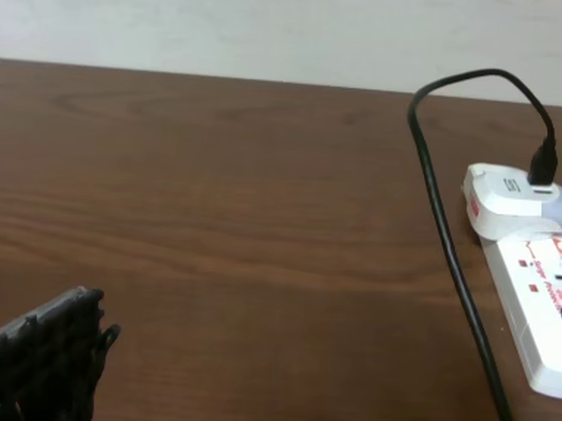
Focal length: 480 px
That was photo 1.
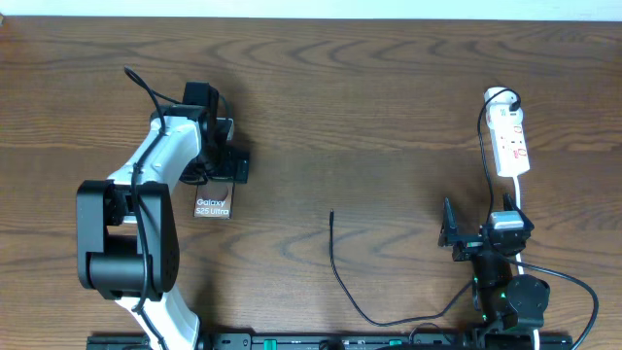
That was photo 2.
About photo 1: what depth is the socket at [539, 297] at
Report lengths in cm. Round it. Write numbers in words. Thirty centimetres
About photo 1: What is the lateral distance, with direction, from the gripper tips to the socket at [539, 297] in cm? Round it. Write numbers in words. Thirteen centimetres to the right
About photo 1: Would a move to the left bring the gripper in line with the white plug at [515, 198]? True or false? False
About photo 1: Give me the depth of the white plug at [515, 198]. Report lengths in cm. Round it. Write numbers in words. Thirty-three centimetres
